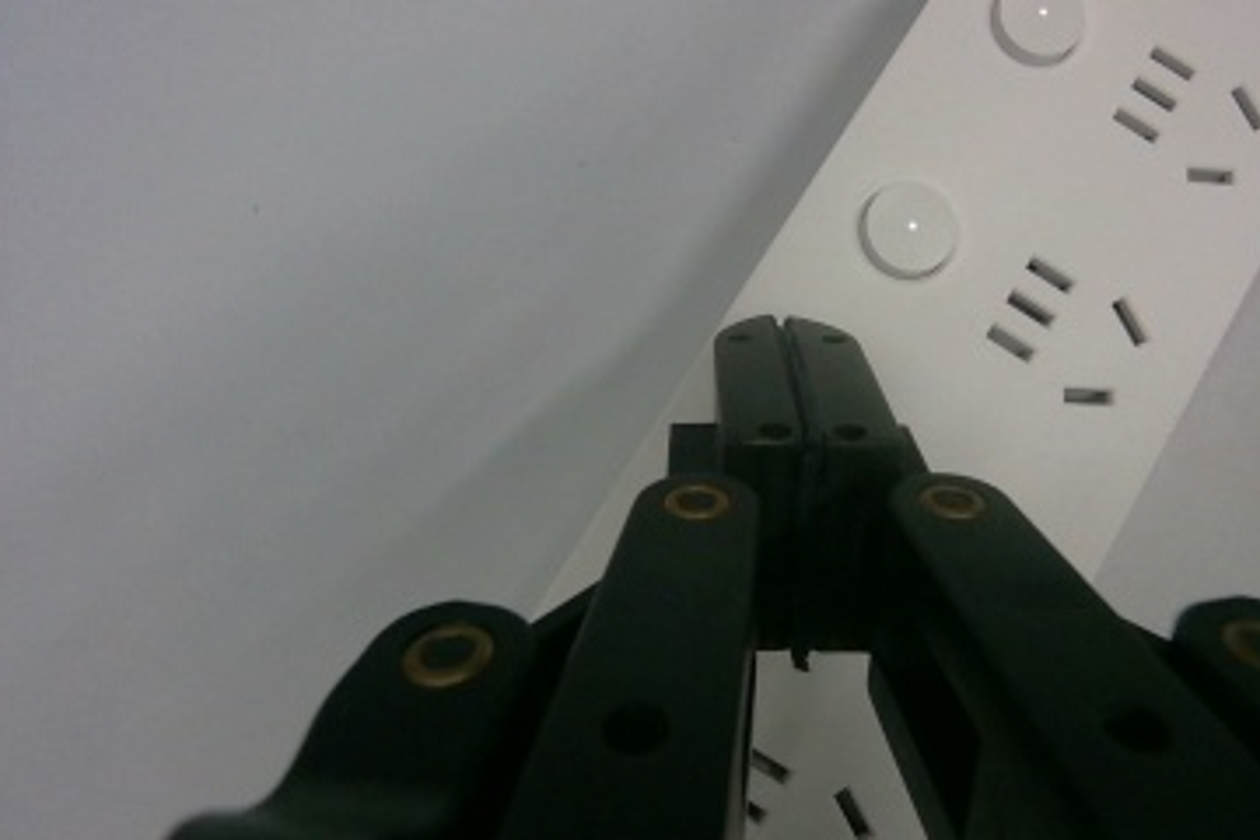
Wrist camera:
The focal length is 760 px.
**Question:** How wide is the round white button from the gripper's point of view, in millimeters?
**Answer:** 16 millimetres

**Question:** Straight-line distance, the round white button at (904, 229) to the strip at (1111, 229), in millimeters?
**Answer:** 34 millimetres

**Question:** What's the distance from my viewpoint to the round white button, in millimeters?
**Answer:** 117 millimetres

